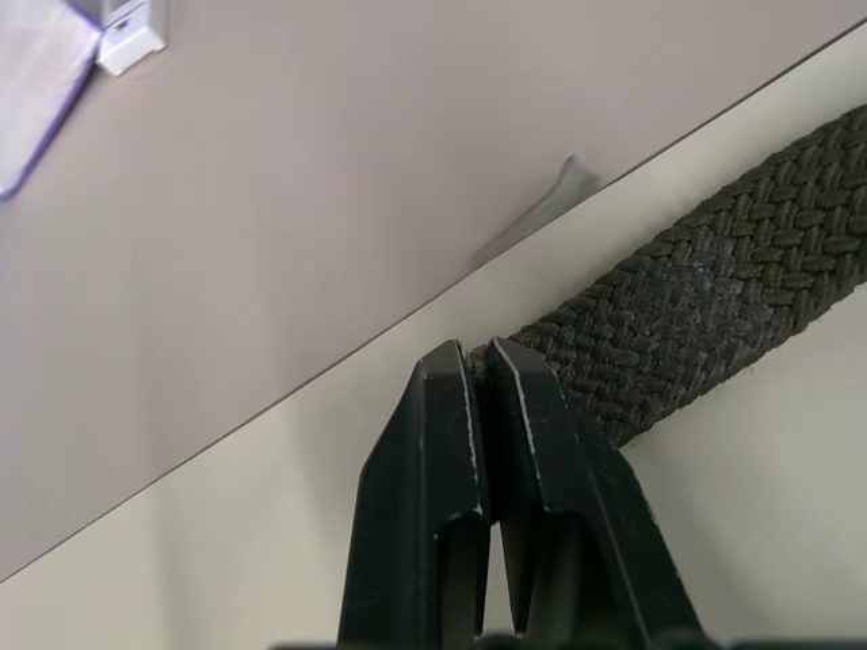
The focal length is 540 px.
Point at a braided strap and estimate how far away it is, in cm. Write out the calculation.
Pixel: (760, 260)
Opposite edges: (685, 217), (774, 347)
Size in pixels = sqrt((774 - 685)^2 + (347 - 217)^2) = 158 px
True size ≈ 2.9 cm
Depth = focal length * true size / size in pixels = 540 * 2.9 / 158 = 9.9 cm
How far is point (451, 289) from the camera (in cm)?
13.5
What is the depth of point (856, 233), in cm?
9.1
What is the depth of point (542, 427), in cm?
6.7
